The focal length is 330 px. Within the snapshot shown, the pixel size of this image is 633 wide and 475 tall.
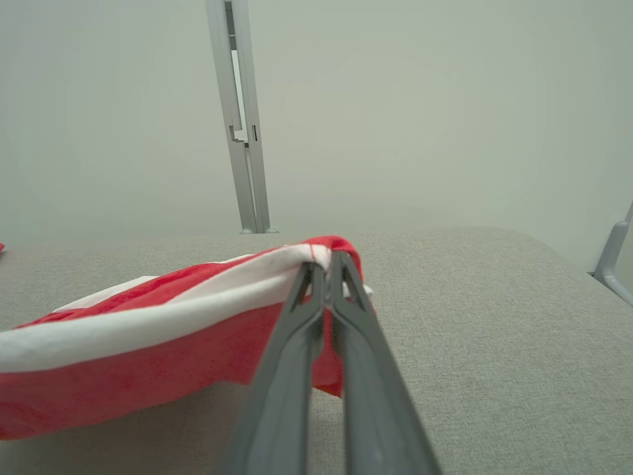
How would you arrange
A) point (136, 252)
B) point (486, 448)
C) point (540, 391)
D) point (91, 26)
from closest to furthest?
point (486, 448)
point (540, 391)
point (136, 252)
point (91, 26)

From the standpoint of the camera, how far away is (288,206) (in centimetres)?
83.9

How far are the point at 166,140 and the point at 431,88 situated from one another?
617 mm

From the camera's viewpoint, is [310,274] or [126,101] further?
[126,101]

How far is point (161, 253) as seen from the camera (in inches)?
19.08

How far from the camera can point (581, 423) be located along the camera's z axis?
0.800 feet

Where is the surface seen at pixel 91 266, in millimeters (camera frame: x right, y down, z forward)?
(-321, 41, 457)

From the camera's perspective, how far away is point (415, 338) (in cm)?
32.1

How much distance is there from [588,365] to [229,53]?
774 mm

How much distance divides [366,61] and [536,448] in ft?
2.310

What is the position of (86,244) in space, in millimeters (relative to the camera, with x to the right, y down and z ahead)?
(-378, 12, 527)

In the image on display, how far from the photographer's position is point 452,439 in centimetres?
23.7

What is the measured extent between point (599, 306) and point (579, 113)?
59.8 centimetres

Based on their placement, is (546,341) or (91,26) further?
(91,26)

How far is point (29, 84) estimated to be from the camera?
0.696 m

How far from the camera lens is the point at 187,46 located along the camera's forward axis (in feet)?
2.206

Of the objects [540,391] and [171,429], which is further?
[540,391]

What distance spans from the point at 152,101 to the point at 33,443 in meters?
0.685

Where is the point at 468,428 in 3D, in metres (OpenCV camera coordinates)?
(0.115, 0.144, 0.243)

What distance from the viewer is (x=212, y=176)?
0.798m

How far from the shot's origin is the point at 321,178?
805mm

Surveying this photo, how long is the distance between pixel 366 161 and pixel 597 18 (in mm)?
561

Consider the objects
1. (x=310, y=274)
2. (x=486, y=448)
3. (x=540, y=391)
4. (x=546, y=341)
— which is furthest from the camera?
(x=546, y=341)
